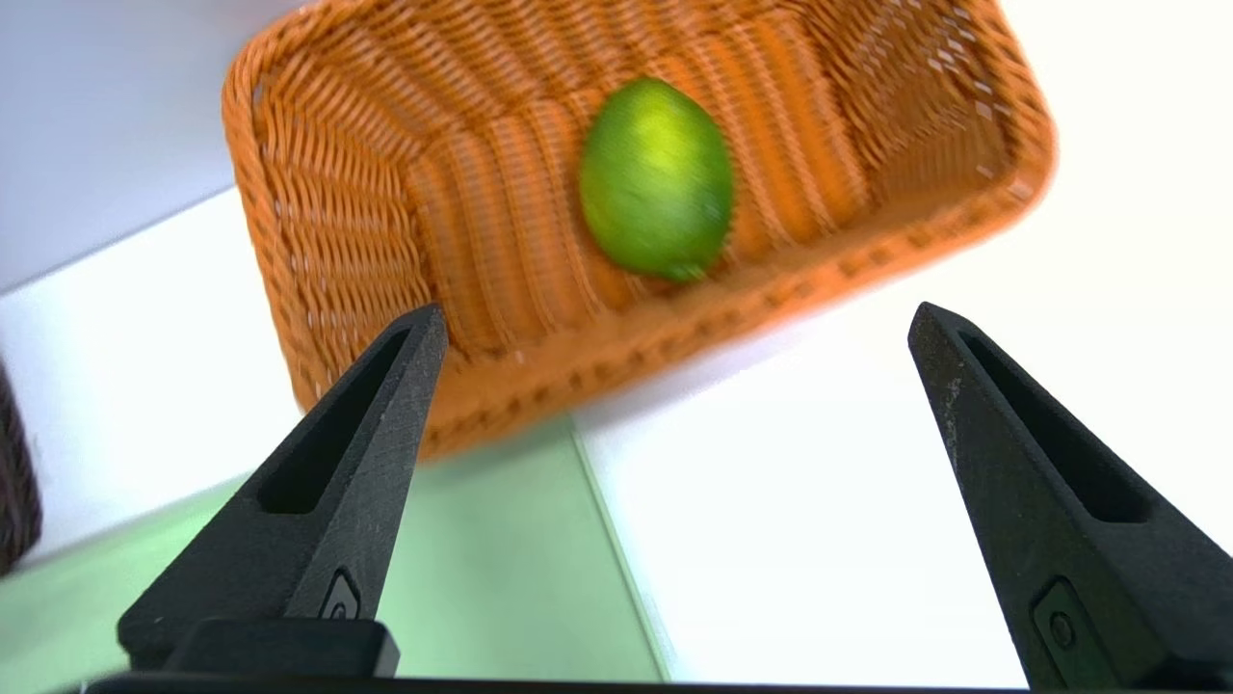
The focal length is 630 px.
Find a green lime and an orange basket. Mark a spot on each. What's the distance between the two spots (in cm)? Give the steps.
Green lime: pixel (655, 180), depth: about 28.0 cm
Orange basket: pixel (327, 242), depth: about 28.1 cm
Gap across the image: about 15.1 cm
Depth gap = 28.1 - 28.0 = 0.1 cm
Straight-line distance = sqrt(gap across the image^2 + depth gap^2) = sqrt(15.1^2 + 0.1^2) = 15.1 cm
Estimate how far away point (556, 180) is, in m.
0.324
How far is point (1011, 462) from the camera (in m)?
0.086
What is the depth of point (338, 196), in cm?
29.5
